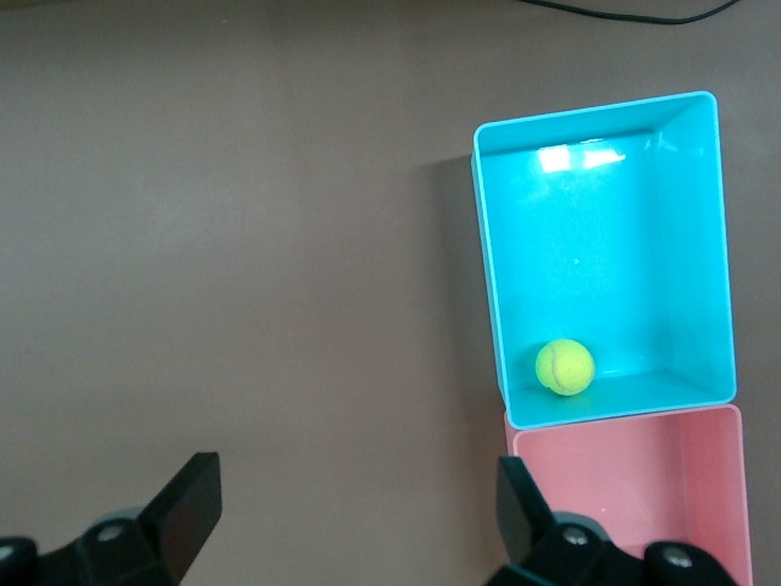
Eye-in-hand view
Prompt: How far laterally do the gripper fingers have to travel to be aligned with the ball located at x=565, y=368? Use a full sentence.
Response: In the left-right direction, the ball located at x=565, y=368 is displaced from the claw by 8.3 inches to the right.

Prompt: From fingertips to the blue bin located at x=491, y=263, what's the distance? Use a full sentence.
Response: The blue bin located at x=491, y=263 is located 13.8 inches from the end effector's fingertips.

Prompt: how far forward along the tool axis is the ball located at x=565, y=368 relative to the finger tips
Use a full sentence.
Response: The axial distance from the jaws to the ball located at x=565, y=368 is 14.4 inches.

